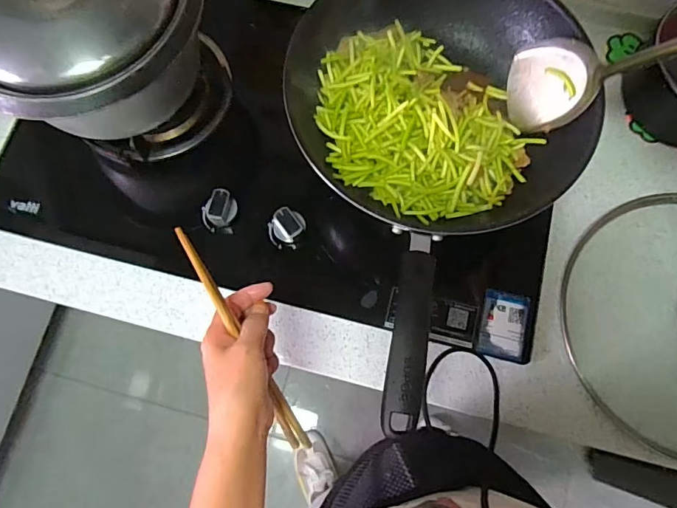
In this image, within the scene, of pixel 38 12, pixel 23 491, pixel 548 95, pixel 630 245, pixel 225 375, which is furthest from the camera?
pixel 23 491

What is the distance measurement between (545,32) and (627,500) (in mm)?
1210

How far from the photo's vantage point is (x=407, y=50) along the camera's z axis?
0.57 meters

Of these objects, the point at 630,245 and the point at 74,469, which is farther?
the point at 74,469

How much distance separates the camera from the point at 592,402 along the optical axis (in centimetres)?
55.4

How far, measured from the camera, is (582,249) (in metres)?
0.60

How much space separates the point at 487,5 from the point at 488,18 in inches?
0.54

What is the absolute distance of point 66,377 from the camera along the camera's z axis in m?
1.33

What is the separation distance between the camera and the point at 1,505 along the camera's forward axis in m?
1.21

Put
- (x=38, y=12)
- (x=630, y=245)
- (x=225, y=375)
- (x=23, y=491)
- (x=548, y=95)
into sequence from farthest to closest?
(x=23, y=491), (x=630, y=245), (x=548, y=95), (x=38, y=12), (x=225, y=375)

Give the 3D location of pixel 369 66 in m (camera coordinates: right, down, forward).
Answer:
(0.036, -0.217, 0.540)

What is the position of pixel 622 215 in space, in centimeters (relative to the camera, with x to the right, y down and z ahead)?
(37.7, -5.0, 61.9)

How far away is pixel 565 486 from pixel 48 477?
55.46 inches

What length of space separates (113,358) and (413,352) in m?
1.27

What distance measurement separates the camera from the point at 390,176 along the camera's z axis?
1.722 ft

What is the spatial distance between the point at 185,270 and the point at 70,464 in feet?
2.89

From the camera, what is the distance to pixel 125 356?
55.48 inches

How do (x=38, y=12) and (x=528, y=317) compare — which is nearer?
(x=38, y=12)

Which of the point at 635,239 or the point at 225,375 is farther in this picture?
the point at 635,239

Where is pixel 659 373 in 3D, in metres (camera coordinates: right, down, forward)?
(0.400, 0.149, 0.581)

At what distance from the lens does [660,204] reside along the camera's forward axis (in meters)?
0.62

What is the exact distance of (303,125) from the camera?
0.50 meters

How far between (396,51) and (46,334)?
1.27 metres
